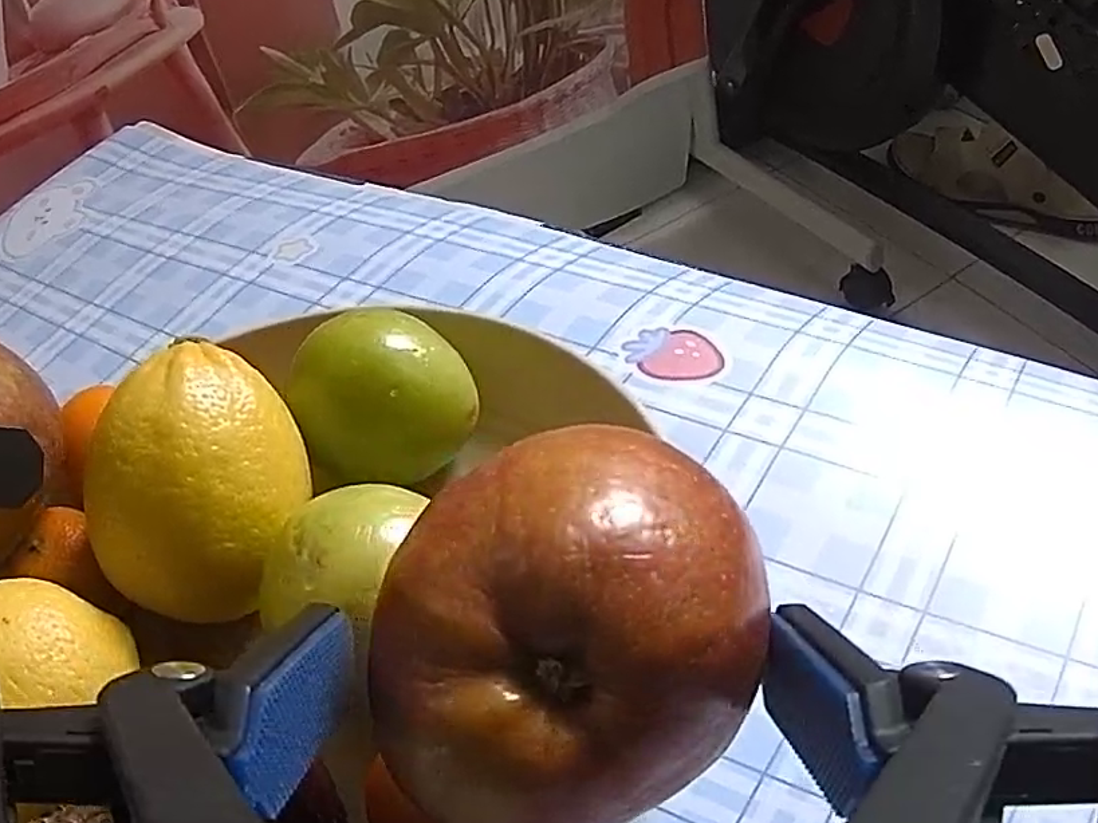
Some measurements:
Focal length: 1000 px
**Someone ordered these by distance from the lens, farthest first: the apple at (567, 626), then the lemon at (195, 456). Is that correct or wrong?
A. wrong
B. correct**
A

**If the items were numbered upward starting from the bottom of the picture, which of the lemon or the apple gets the smaller number?
A. the apple
B. the lemon**
A

**If the lemon were pushed sideways toward the image's nearest edge, would it go left or right?
A. right
B. left**
B

**To keep the lemon in the shot while discarding one half, left or right, which half goes?
A. left
B. right**
B

